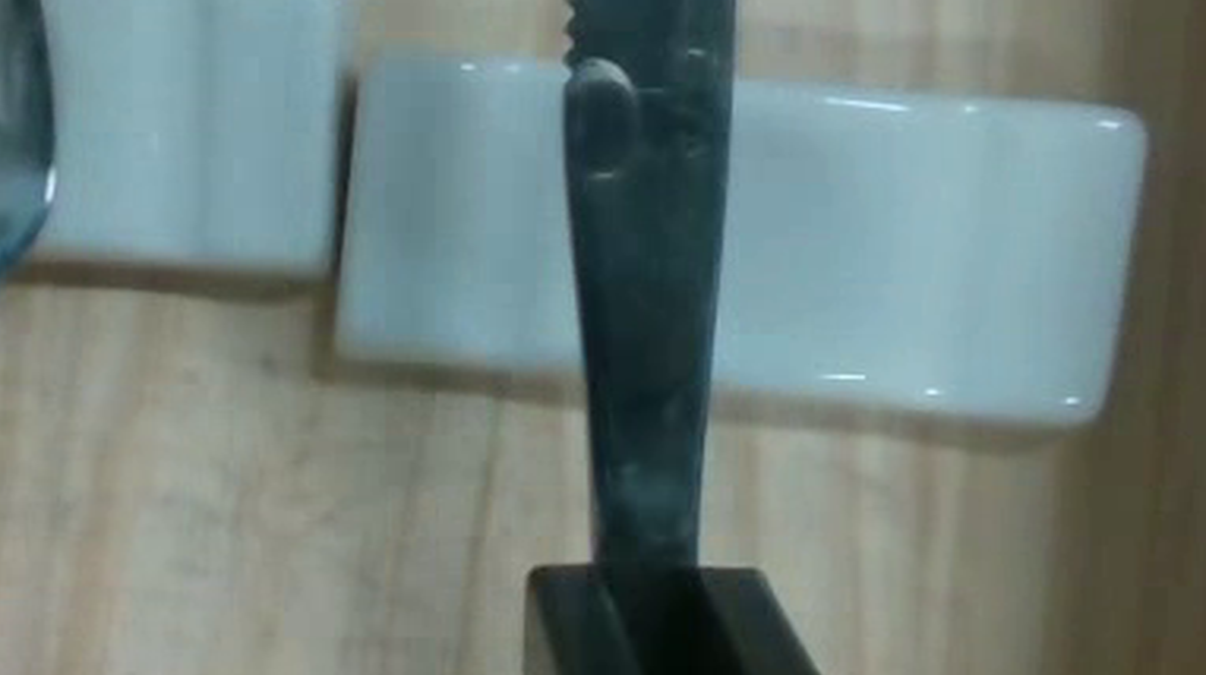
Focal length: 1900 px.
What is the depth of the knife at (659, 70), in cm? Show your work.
Physical size: about 1.4 cm
Edges: (574, 66), (734, 74)
Apparent size = sqrt((734 - 574)^2 + (74 - 66)^2) = 160 px
Depth = focal length * physical size / apparent size = 1900 * 1.4 / 160 = 16.6 cm
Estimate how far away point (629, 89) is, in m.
0.171
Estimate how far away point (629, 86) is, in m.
0.171
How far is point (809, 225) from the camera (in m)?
0.270
